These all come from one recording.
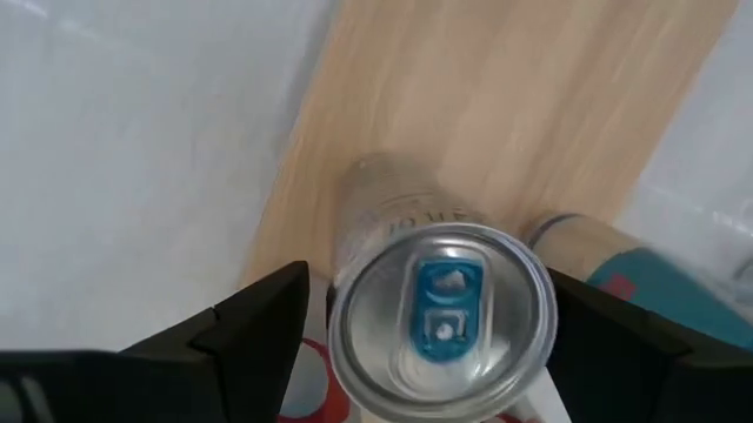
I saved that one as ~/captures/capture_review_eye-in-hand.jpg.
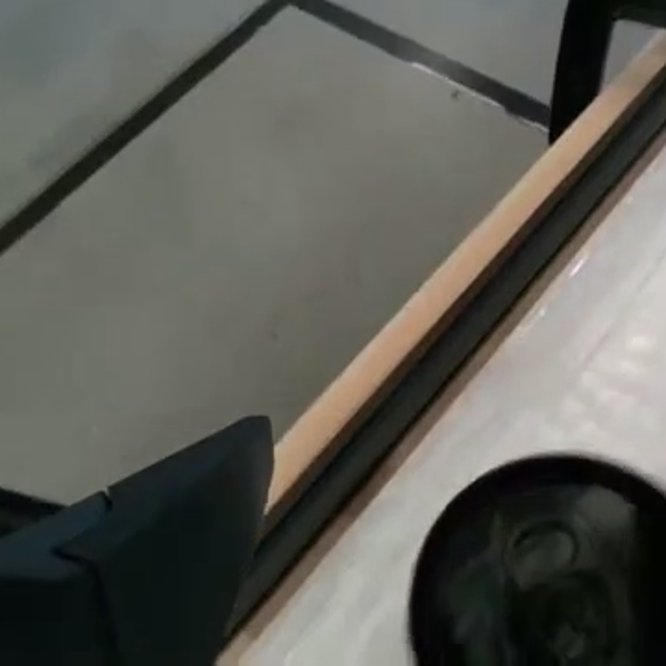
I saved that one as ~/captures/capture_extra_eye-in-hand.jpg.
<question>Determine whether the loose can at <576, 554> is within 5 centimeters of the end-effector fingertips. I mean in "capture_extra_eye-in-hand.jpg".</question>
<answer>yep</answer>
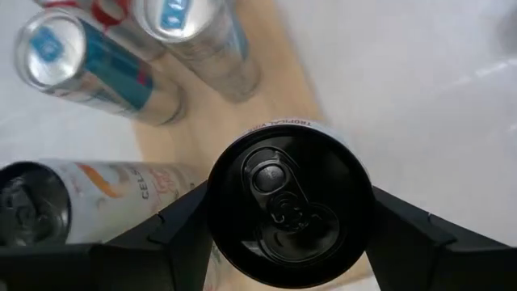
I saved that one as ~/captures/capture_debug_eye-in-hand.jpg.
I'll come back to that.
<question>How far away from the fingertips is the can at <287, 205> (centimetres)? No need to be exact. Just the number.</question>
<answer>2</answer>
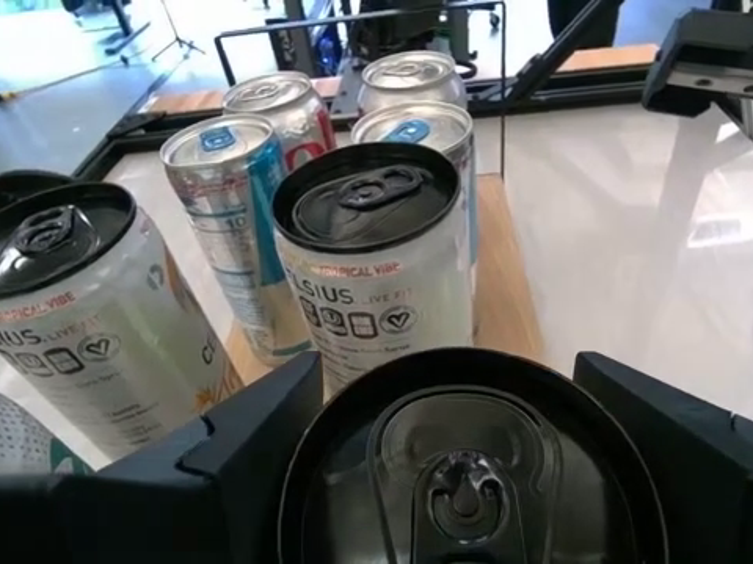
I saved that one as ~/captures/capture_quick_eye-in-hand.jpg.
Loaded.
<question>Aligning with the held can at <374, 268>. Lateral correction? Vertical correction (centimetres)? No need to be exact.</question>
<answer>left: 2 and up: 1</answer>
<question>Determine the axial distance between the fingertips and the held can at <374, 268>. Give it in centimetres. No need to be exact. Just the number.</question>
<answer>4</answer>
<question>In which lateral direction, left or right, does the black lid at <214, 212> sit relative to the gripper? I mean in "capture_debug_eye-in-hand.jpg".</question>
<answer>left</answer>
